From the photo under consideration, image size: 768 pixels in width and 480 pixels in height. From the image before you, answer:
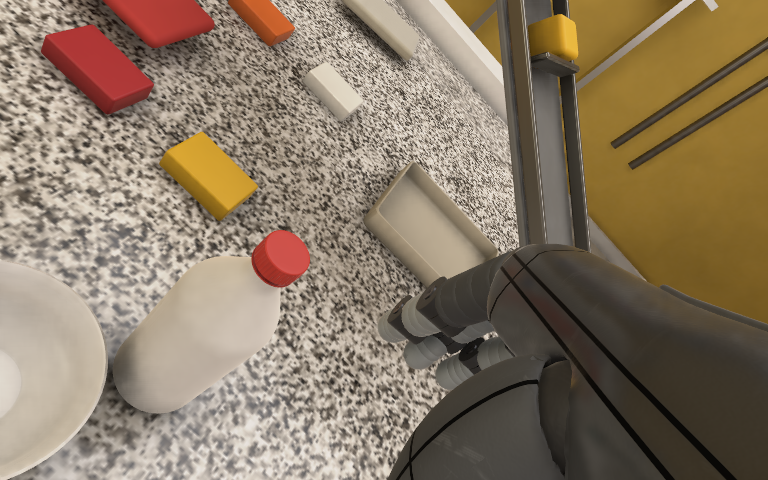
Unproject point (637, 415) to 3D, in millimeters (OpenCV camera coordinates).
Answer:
(29, 20, 58)

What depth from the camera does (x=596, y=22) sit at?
3.180 m

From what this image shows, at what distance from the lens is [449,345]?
0.582 ft

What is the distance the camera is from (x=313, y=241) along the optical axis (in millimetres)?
645

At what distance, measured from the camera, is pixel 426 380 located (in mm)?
652

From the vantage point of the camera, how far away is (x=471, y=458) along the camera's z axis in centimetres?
7.3

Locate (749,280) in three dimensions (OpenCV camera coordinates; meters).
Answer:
(2.673, 0.296, 3.696)

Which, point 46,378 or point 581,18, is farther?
point 581,18

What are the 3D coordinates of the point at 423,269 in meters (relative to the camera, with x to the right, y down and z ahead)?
(0.057, 0.043, 0.730)

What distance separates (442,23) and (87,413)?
1.163 m

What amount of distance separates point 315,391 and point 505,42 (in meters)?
0.412

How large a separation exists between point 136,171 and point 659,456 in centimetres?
56.3

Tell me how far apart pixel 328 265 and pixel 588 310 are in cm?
57.2

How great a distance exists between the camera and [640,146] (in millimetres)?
3474

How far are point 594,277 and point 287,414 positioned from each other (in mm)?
465

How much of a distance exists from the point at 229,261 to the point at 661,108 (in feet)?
11.941

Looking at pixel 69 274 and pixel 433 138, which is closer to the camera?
pixel 69 274

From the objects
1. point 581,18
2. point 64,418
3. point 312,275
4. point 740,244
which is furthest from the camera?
point 740,244

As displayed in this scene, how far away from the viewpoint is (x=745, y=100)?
3107 millimetres

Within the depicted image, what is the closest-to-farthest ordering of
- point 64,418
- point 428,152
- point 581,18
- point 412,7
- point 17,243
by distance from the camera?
point 64,418 → point 17,243 → point 428,152 → point 412,7 → point 581,18

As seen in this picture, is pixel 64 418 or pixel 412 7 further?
pixel 412 7

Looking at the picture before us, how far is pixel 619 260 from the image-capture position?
391.6 centimetres

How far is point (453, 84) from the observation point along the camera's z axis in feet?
4.006
